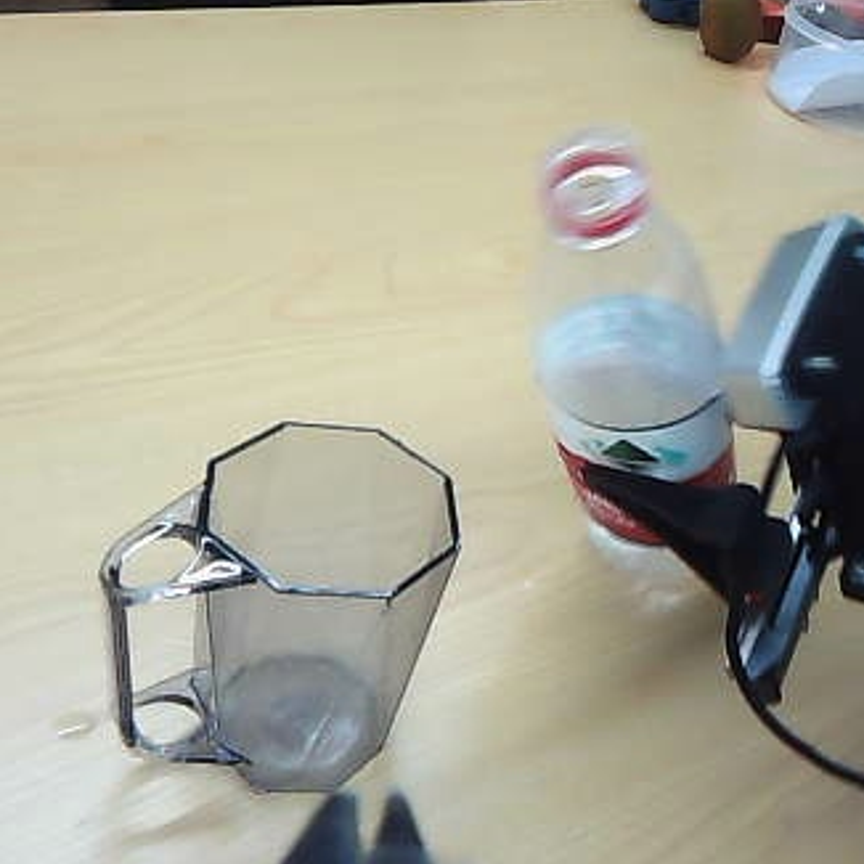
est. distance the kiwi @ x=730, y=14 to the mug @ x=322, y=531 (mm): 806
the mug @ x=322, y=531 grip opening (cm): 9.6
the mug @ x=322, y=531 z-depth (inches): 15.9
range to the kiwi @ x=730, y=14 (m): 1.068
